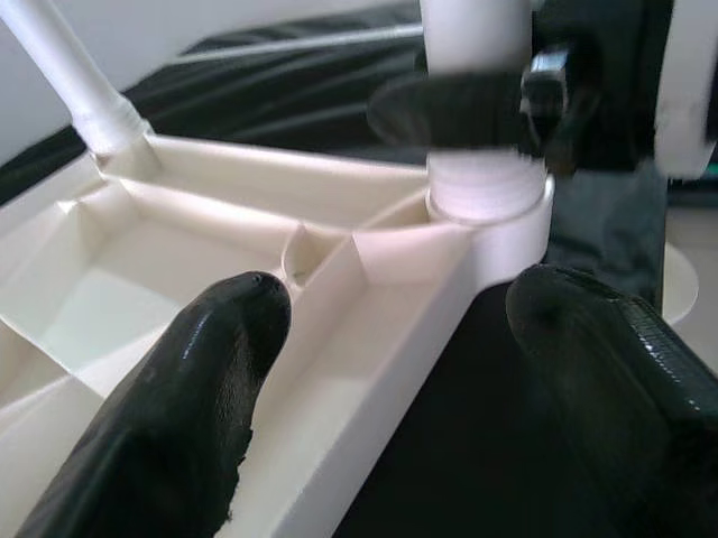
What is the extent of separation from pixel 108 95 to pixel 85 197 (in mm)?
84

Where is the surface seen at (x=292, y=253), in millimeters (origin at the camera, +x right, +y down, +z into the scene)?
(-34, -8, 218)

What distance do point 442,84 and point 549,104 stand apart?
3.7 cm

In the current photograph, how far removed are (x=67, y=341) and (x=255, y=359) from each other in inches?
7.94

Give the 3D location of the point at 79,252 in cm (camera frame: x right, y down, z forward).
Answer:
(-18.7, -1.3, 29.7)

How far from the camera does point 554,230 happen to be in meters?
0.227

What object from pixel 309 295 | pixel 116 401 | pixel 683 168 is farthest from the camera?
pixel 309 295

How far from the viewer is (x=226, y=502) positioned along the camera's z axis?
0.071 metres

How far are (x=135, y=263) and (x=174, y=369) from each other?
0.245 meters

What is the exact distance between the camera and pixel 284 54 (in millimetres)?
519

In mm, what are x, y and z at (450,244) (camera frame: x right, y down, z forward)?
(37, -11, 192)

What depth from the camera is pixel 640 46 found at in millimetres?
110

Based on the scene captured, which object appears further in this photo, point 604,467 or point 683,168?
point 683,168

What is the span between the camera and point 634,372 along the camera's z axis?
0.062 m

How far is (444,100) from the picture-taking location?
145 mm

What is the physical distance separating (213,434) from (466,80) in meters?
0.124

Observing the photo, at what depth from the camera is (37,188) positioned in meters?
0.326

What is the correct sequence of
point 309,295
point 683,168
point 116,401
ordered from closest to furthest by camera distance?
1. point 116,401
2. point 683,168
3. point 309,295

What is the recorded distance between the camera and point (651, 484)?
62mm

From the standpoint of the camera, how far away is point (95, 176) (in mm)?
345

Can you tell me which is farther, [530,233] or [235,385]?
[530,233]

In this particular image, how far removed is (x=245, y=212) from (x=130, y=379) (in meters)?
0.193

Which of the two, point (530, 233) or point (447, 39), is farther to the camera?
point (530, 233)
